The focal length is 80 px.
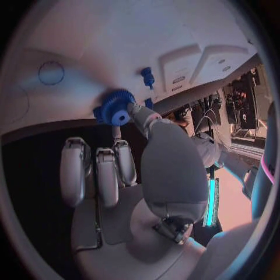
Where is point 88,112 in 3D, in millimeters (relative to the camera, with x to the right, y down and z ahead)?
(-93, -42, 129)

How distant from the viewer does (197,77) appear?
0.112m

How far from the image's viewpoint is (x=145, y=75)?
0.087 metres

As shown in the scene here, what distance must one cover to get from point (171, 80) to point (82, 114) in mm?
167

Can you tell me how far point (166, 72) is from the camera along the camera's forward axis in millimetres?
89

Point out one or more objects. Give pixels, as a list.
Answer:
- blue gear (116,107)

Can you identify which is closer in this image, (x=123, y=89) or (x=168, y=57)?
(x=168, y=57)

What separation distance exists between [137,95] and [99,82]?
0.092 m

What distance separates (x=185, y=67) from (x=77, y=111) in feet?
0.581

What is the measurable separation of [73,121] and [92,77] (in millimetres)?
132

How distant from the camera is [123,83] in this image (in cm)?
9.8

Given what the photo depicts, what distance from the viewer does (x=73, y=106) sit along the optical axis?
0.087 m

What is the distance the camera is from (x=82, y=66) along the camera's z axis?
1.78 inches

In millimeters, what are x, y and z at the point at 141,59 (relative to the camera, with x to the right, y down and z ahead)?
(3, -67, 66)

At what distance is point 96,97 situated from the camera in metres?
0.101

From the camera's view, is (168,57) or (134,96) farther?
(134,96)

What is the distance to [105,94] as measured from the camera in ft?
0.338

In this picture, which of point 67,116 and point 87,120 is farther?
point 87,120
